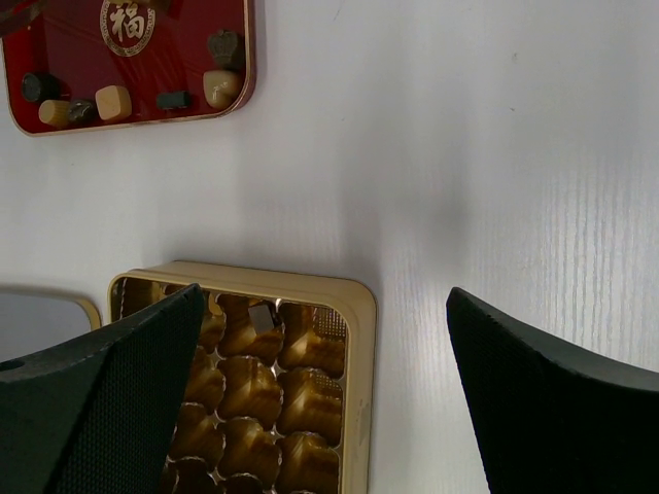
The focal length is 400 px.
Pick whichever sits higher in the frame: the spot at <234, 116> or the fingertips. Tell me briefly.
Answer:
In the frame, the spot at <234, 116> appears higher than the fingertips.
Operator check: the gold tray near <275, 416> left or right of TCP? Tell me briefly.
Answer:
Left, as far as I can tell.
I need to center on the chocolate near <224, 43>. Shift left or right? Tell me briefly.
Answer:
Hmm, left.
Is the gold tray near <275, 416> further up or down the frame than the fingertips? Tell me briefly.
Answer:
The gold tray near <275, 416> is further down in the frame.
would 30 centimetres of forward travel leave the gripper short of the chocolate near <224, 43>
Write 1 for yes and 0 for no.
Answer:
0
